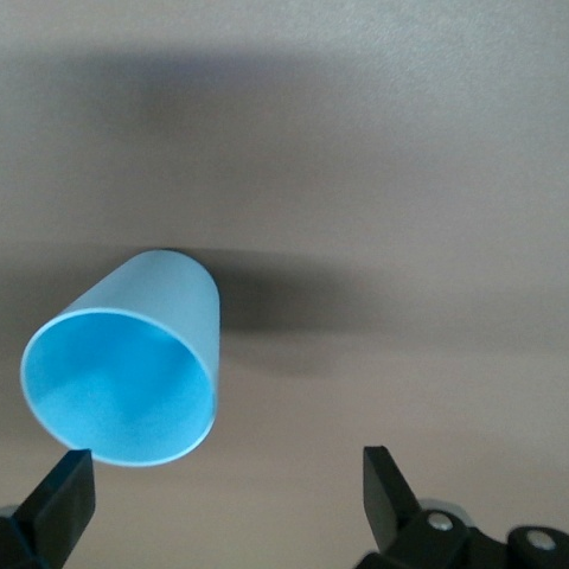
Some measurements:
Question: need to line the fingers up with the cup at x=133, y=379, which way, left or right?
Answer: left

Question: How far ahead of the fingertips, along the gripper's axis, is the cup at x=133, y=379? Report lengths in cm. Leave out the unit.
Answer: 6.6

